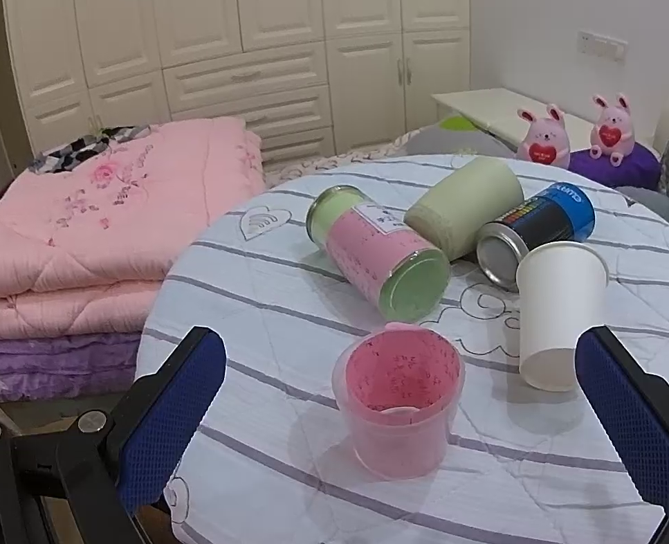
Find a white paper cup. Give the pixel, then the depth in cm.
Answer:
(557, 315), 23.6 cm

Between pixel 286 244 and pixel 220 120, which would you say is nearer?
pixel 286 244

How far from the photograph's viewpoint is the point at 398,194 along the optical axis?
0.497 m

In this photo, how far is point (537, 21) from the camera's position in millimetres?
1382

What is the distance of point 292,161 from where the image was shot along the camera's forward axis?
208.7cm

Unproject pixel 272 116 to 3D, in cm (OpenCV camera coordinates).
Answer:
(-31.1, -73.2, 194.2)

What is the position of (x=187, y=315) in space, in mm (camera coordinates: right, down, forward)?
(-130, 41, 363)

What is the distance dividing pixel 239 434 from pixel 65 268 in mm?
725

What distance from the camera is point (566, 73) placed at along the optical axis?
133.2cm

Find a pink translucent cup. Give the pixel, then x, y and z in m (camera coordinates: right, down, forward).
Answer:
(400, 403), at (0.040, 0.084, 0.260)

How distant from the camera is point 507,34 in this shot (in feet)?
5.262

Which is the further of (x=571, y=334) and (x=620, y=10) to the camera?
(x=620, y=10)

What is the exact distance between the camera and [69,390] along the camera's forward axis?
0.883 metres

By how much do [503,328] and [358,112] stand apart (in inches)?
75.50

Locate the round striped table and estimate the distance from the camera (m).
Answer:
[477, 507], 0.197 m

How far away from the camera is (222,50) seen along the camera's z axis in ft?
5.611

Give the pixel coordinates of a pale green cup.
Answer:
(466, 206)

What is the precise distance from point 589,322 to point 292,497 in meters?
0.204

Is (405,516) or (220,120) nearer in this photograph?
(405,516)

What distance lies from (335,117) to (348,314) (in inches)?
72.87

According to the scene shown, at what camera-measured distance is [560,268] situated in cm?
25.6
